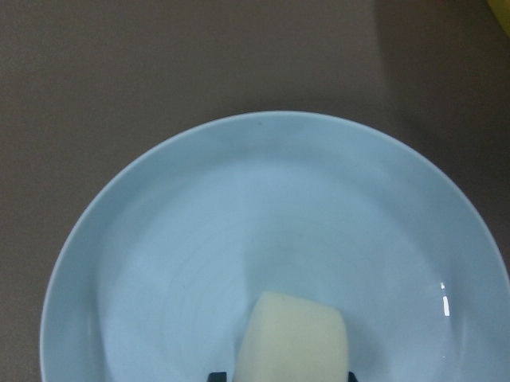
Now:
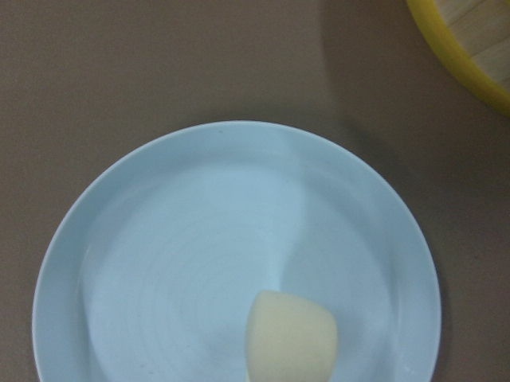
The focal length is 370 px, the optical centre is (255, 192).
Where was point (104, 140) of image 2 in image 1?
[123, 131]
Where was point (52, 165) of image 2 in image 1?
[64, 160]
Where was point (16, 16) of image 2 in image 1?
out of view
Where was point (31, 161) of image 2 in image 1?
[40, 154]
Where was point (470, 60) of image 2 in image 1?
out of view
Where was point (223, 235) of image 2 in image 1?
[258, 243]
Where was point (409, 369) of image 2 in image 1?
out of view
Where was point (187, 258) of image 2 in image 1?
[217, 267]
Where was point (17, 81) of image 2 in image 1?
[24, 62]
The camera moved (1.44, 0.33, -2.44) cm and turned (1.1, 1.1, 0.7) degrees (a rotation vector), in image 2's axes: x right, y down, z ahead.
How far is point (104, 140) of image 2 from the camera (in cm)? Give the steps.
Same point in image 1: (123, 131)
Lens distortion: small
With the camera's turn undone = (123, 131) rotated by (-1.1, -1.1, -0.7) degrees = (115, 140)
Parallax in x = 115 - 104 = 11 px
Pixels from centre = 115 - 255 = -140 px
Depth = (focal length · move right - pixels from centre · move ahead) / parallax = (370 · 1.44 - (-140) · (-2.44)) / 11 = (532.8 - 341.6) / 11 = 191.2 / 11 = 17.4 cm
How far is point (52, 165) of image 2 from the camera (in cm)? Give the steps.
Same point in image 1: (64, 160)
Lens distortion: small
With the camera's turn undone = (64, 160) rotated by (-1.1, -1.1, -0.7) degrees = (55, 169)
Parallax in y = 169 - 165 = 4 px, too small to triangulate
Depth ≈ 18.2 cm
